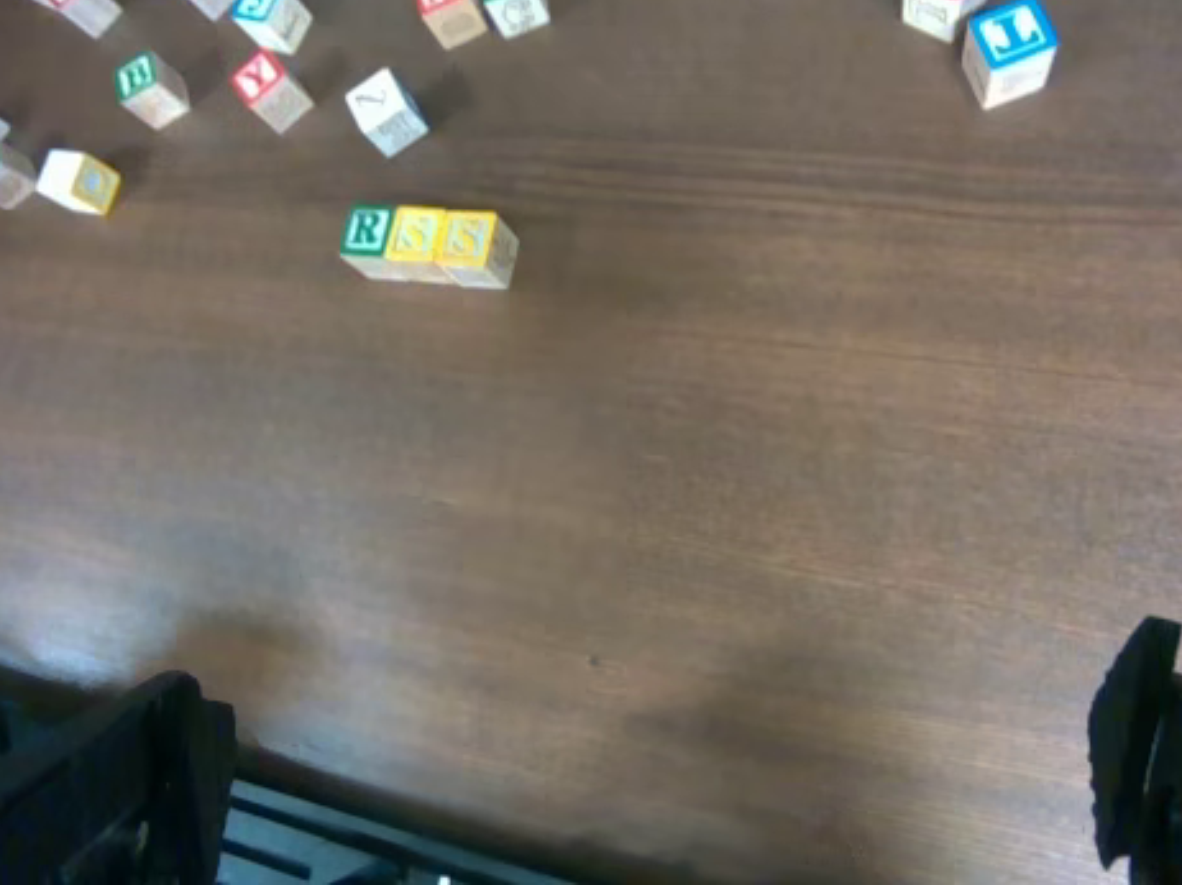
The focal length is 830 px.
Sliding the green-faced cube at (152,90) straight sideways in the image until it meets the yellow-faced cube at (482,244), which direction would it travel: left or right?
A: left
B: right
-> B
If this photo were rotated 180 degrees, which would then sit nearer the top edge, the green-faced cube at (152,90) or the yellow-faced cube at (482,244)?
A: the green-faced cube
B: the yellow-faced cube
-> B
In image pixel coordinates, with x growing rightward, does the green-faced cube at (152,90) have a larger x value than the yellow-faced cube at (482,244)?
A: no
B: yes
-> A
